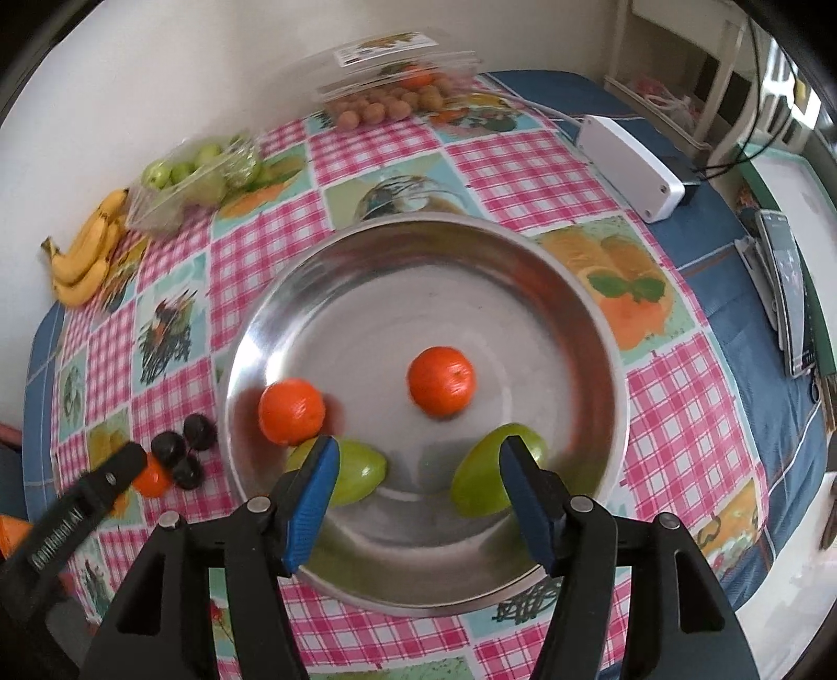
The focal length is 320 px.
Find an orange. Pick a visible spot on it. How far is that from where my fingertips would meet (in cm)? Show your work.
Where the fingertips would meet: pixel (419, 448), depth ≈ 12.9 cm
Orange: pixel (440, 376), depth ≈ 15.9 cm
Forward = object depth - fingertip depth = 15.9 - 12.9 = 3.0 cm
Right of the fingertips ≈ 1.0 cm
Down from the fingertips ≈ -2.8 cm
Distance = √(forward² + right² + down²) = √(3.0² + 1.0² + (-2.8)²) = 4.2 cm
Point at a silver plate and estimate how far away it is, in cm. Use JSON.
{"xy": [344, 319], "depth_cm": 20.8}
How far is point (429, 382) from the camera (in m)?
0.160
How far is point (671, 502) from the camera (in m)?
0.142
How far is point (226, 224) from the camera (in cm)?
26.0
